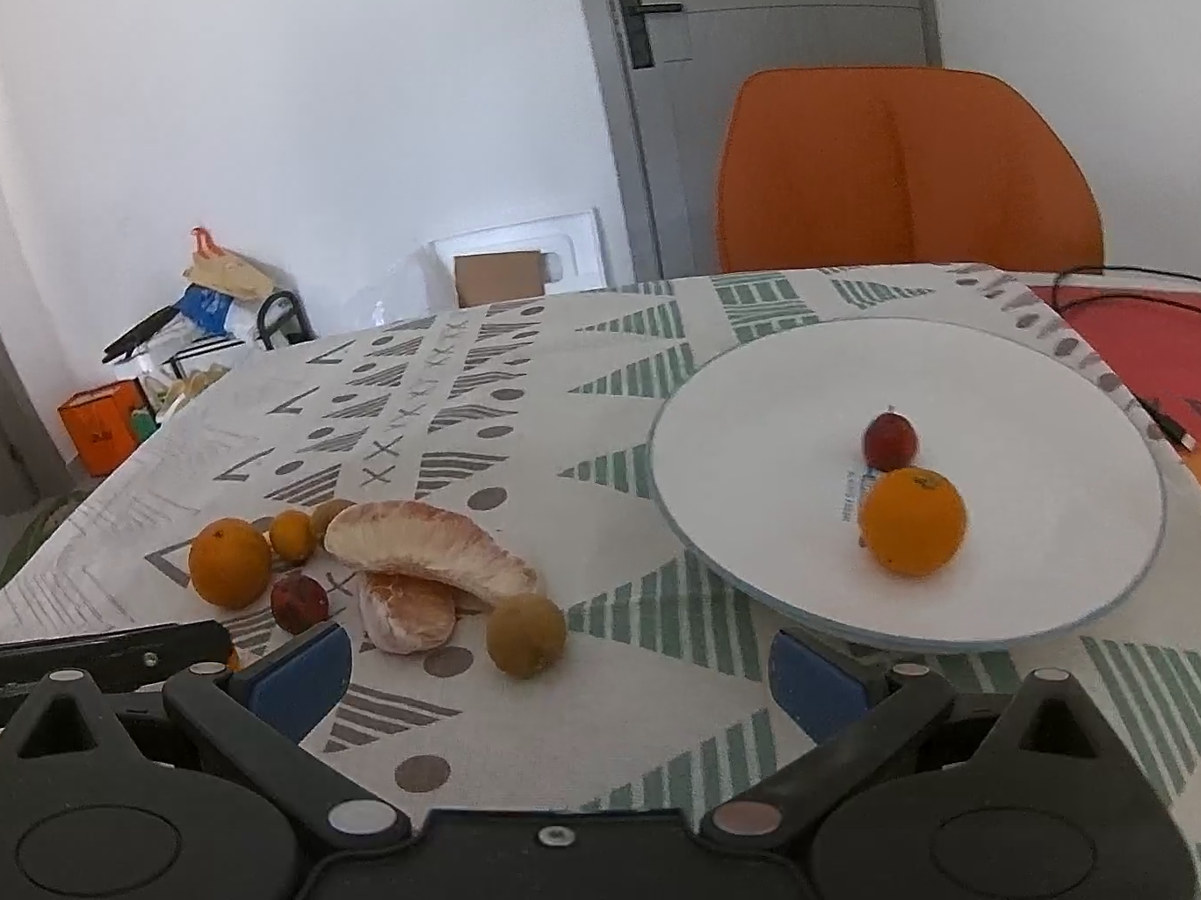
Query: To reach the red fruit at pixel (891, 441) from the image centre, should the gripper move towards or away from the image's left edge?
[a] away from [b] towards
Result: a
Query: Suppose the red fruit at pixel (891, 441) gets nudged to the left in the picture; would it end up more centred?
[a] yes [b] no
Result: a
